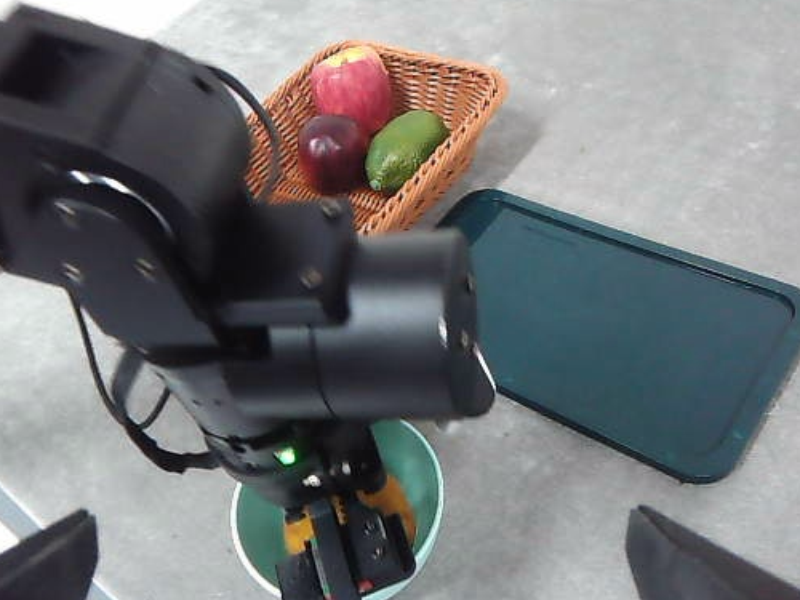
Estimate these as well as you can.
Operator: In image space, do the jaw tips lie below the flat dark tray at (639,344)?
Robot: Yes.
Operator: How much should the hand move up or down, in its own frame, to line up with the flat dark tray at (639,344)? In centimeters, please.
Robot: Down: 9.2 centimeters.
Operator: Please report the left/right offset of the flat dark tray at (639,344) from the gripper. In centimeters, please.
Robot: Right: 18.2 centimeters.
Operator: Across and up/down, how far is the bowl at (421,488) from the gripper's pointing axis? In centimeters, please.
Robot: Right: 3.3 centimeters, down: 14.0 centimeters.
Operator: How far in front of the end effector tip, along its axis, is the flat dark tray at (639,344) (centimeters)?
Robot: Roughly 34.1 centimeters.
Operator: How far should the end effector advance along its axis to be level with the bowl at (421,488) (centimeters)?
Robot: Roughly 24.2 centimeters.
